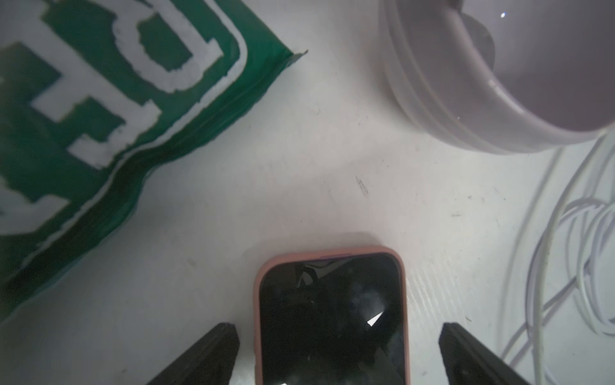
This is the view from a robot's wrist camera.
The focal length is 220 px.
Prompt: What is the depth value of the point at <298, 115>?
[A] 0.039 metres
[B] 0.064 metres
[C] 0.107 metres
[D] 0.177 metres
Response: C

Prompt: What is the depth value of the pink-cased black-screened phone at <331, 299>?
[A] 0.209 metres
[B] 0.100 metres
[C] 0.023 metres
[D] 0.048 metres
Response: B

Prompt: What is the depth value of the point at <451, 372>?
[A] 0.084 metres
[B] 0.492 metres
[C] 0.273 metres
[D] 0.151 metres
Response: A

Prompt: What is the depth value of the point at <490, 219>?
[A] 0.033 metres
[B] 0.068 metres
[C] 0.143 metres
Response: C

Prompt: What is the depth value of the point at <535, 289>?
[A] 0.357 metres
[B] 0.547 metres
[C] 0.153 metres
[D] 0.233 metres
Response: C

